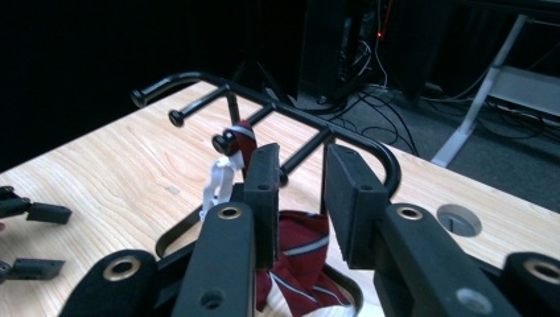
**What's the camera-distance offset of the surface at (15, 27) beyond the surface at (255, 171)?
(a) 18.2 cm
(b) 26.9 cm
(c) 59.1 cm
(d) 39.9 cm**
c

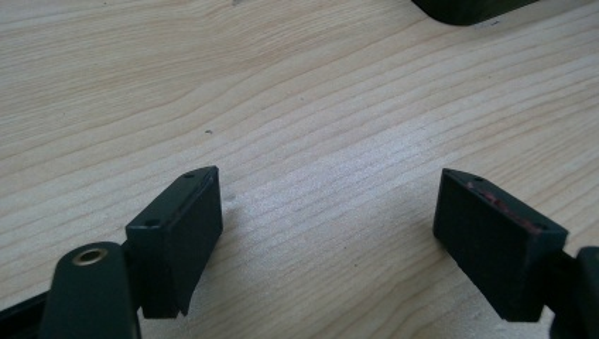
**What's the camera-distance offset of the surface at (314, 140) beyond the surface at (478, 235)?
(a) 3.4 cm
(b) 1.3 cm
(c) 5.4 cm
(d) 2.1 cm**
c

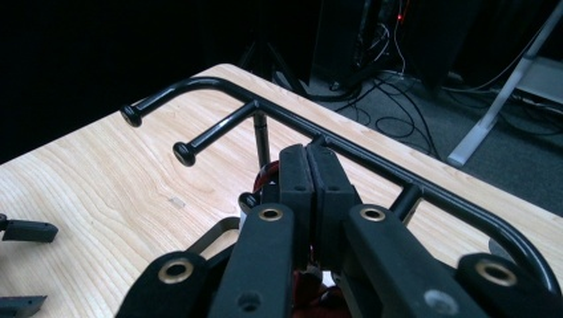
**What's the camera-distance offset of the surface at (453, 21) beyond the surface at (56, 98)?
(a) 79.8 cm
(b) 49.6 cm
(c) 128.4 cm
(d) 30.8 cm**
b

